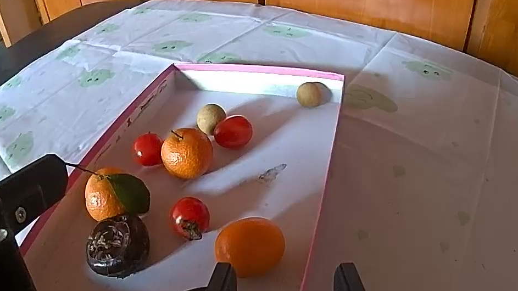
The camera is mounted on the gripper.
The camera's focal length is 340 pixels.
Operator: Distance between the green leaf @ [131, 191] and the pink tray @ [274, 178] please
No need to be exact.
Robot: 11 cm
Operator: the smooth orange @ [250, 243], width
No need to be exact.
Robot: 4 cm
